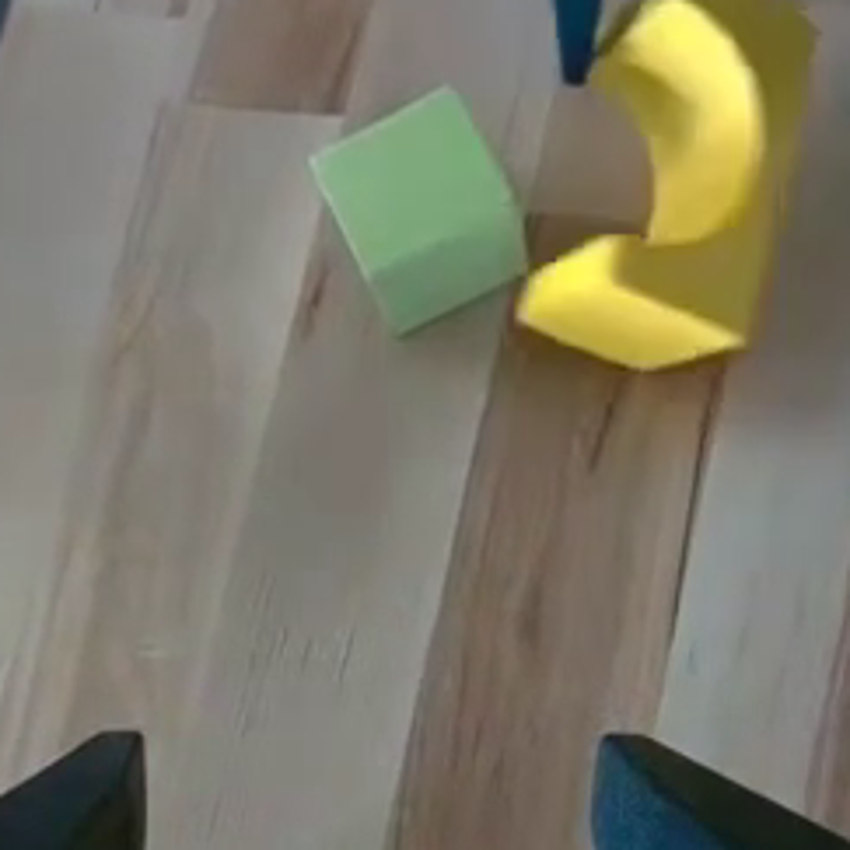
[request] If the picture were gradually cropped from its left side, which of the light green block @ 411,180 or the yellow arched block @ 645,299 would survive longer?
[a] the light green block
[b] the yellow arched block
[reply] b
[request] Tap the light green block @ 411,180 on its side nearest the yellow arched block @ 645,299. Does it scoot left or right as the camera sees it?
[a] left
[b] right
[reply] a
